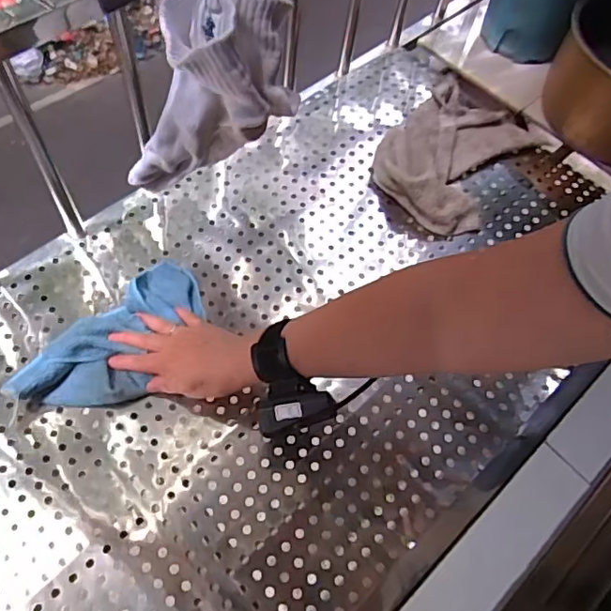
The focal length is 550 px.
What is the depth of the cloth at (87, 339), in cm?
59.9
